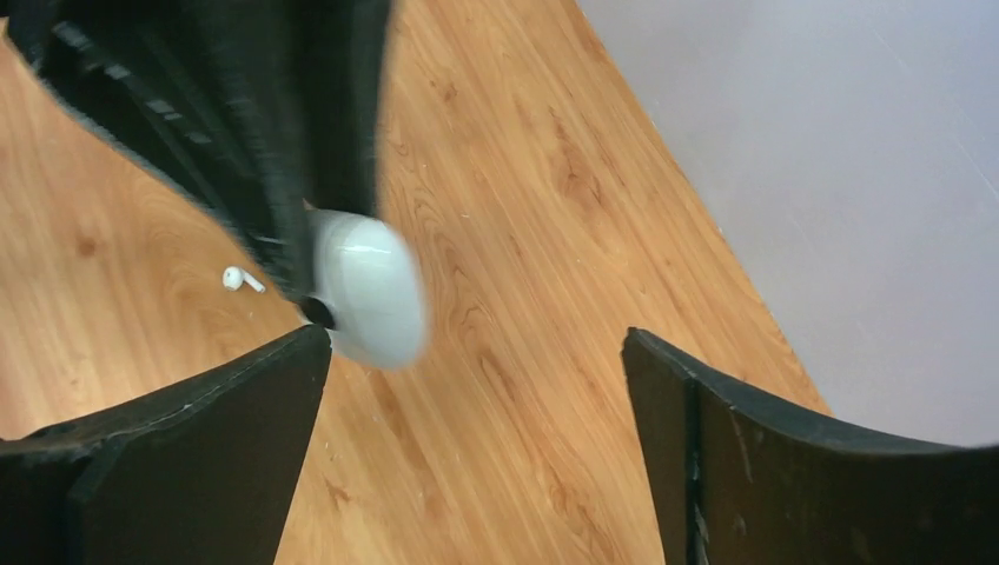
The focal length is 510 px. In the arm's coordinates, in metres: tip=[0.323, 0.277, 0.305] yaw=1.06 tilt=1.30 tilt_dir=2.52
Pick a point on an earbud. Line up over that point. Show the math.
Earbud: at (233, 276)
Spot straight below the gripper: (363, 436)
Gap right in the picture ≈ -0.113 m
Gap up in the picture ≈ 0.116 m
Picture right, in the arm's axes = (cos(yaw), sin(yaw)) = (cos(1.06), sin(1.06)) = (0.489, 0.872)
Picture up, in the arm's axes = (-sin(yaw), cos(yaw)) = (-0.872, 0.489)
Move = gap right × picture right + gap up × picture up = -0.113 × (0.489, 0.872) + 0.116 × (-0.872, 0.489) = (-0.156, -0.042) m
Goal = tip + move = (0.323, 0.277) + (-0.156, -0.042) = (0.167, 0.235) m
Distance to move = √((-0.156)² + (-0.042)²) = 0.162 m
Lined up already (within 0.02 m)? 0.162 ≥ 0.02, so no
